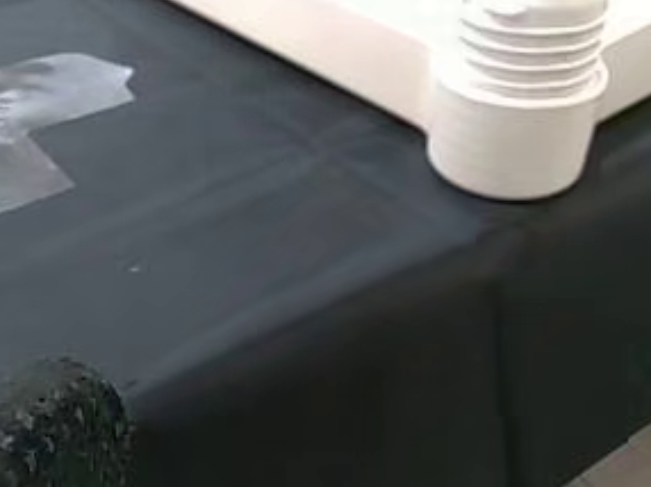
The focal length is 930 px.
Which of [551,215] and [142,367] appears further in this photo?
[551,215]

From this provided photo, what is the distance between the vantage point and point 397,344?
0.26 meters

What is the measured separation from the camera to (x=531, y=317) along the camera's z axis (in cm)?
28.8

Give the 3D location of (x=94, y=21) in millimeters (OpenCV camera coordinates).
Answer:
(-98, -94, 408)

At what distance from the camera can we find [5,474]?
0.07 metres

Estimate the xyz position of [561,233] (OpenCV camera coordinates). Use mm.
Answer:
(72, -3, 285)

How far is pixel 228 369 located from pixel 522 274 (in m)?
0.10

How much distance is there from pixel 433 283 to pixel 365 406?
4.0 centimetres

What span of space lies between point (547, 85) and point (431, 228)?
2.09 inches

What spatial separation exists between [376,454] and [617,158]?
12.8cm

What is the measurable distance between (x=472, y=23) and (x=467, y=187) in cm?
5.0

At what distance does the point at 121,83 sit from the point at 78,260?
0.12 meters

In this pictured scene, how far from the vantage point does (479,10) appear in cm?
27.1

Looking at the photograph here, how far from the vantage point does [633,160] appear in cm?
31.0

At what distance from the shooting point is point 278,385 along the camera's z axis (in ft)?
0.80

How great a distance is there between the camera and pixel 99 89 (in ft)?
1.16

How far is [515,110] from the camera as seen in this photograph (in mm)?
275

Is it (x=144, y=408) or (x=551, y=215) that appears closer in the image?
(x=144, y=408)

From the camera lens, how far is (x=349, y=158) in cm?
31.4

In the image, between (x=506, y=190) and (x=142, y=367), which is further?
(x=506, y=190)

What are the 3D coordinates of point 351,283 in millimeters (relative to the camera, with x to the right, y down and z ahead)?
(7, 11, 257)
